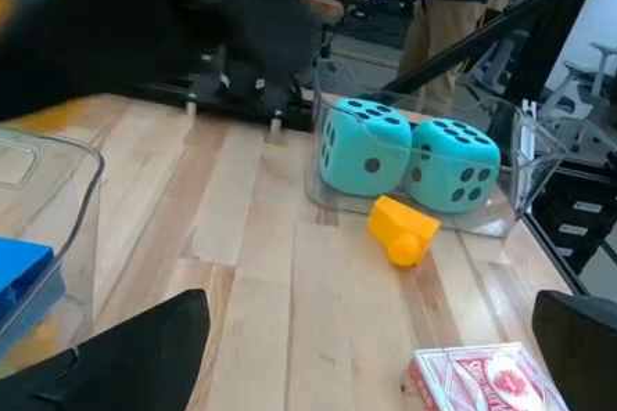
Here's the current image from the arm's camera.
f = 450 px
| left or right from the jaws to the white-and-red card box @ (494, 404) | right |
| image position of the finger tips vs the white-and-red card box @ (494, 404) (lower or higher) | higher |
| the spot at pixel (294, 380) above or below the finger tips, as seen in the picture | below |
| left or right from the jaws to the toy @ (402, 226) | right |
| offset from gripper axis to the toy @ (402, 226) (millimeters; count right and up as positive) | (48, -74) |
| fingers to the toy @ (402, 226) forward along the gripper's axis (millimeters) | 284 |
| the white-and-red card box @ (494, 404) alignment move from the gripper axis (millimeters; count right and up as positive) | (87, -137) |
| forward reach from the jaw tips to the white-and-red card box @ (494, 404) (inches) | 5.0 |
